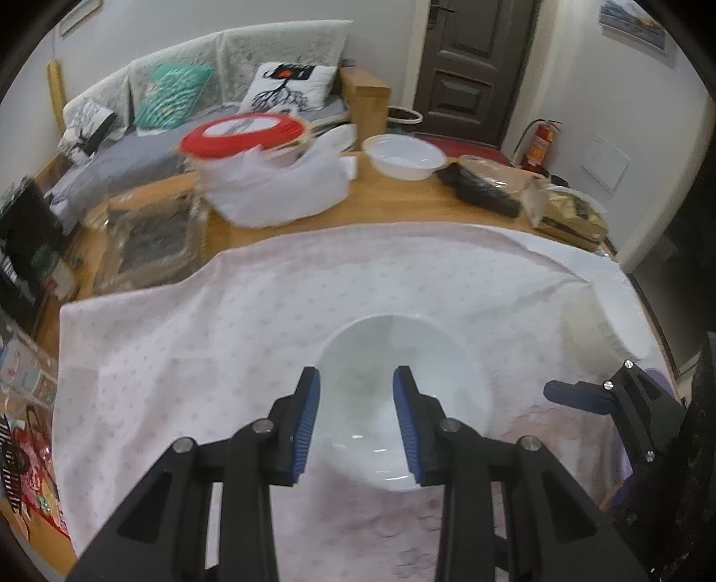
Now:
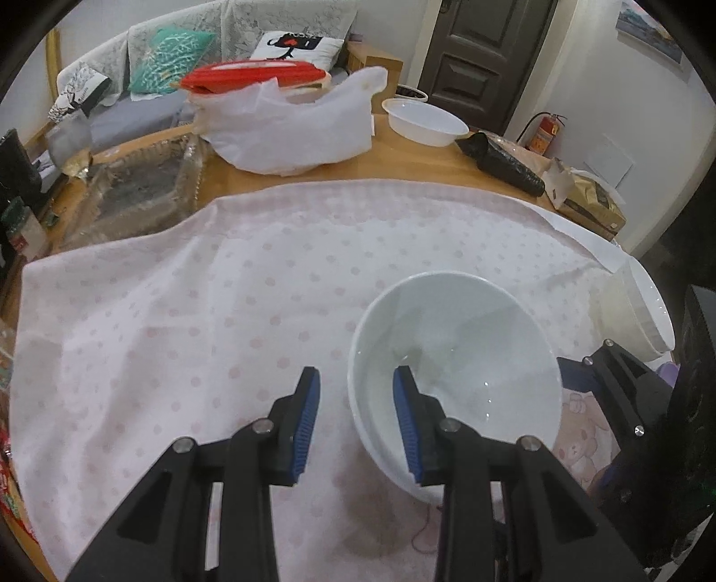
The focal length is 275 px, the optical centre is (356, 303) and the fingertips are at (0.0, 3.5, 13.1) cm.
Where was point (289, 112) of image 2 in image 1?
[272, 176]
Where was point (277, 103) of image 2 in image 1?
[261, 169]
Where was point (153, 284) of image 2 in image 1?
[174, 324]
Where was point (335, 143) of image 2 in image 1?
[314, 199]
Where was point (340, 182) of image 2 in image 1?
[321, 231]
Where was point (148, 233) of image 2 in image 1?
[167, 284]
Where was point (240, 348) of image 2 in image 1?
[242, 373]
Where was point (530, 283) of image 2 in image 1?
[494, 307]
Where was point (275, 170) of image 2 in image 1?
[266, 224]
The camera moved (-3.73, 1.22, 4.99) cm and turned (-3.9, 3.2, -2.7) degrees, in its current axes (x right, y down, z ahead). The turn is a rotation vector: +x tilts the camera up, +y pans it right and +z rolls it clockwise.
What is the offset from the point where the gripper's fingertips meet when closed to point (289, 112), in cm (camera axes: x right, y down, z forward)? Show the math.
Match in image 1: (272, 176)
Lens distortion: too large to triangulate
Estimated depth ~ 19.0 cm
Right of the camera ~ -5.8 cm
Down from the camera ~ -16.5 cm
From the fingertips = (right, down, depth) - fingertips = (-5.8, -16.5, 19.0) - (0.0, 3.5, 13.1) = (-5.8, -20.0, 5.9) cm
Between the fingers? no
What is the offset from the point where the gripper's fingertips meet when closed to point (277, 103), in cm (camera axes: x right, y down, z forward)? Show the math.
Match in image 1: (261, 169)
Lens distortion: too large to triangulate
Estimated depth ~ 18.3 cm
Right of the camera ~ -6.8 cm
Down from the camera ~ -17.2 cm
From the fingertips = (right, down, depth) - fingertips = (-6.8, -17.2, 18.3) - (0.0, 3.5, 13.1) = (-6.8, -20.7, 5.2) cm
Between the fingers? no
